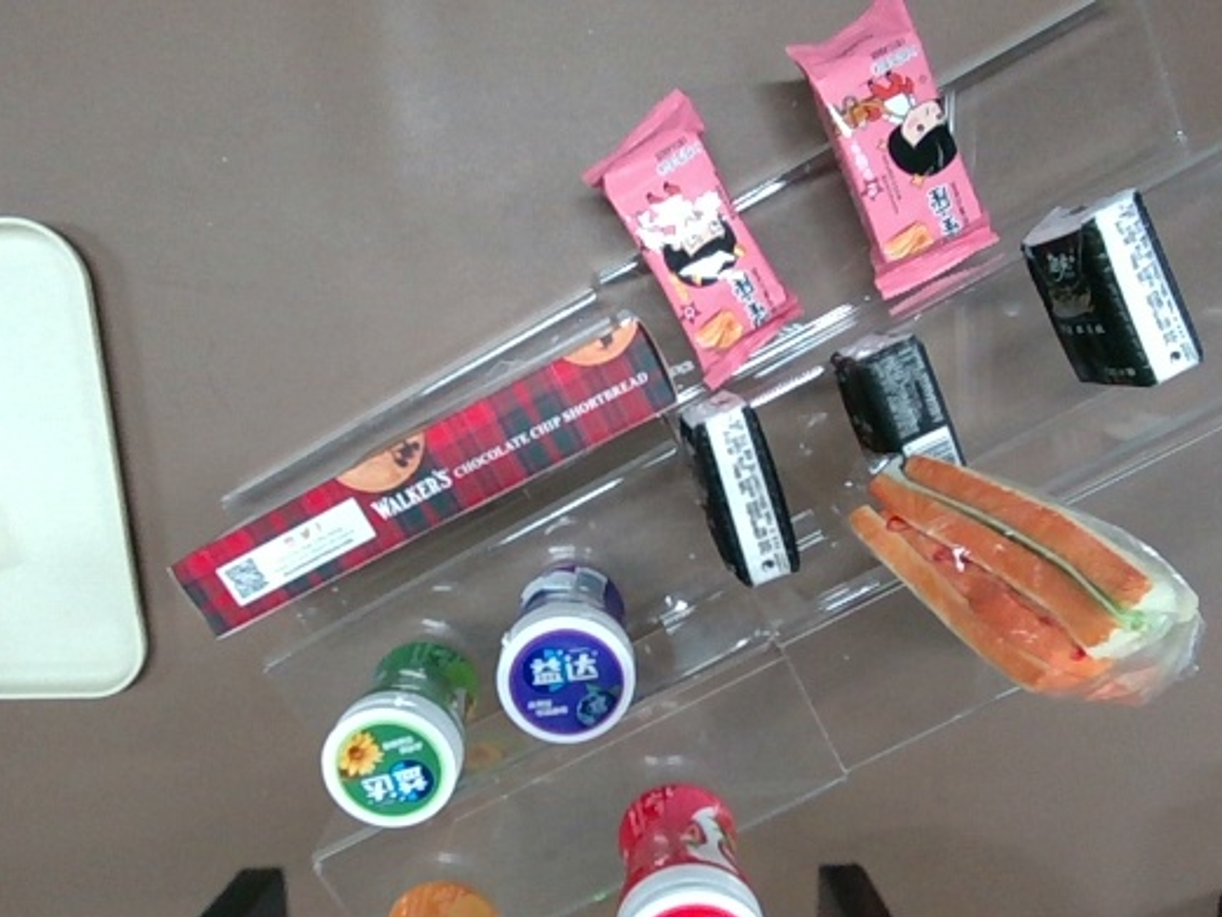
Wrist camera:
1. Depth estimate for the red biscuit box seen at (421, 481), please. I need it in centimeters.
39.7 cm.
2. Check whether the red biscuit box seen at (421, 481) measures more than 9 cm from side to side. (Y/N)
N
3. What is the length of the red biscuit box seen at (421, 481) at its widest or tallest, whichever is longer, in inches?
I make the red biscuit box seen at (421, 481) about 9.3 in.
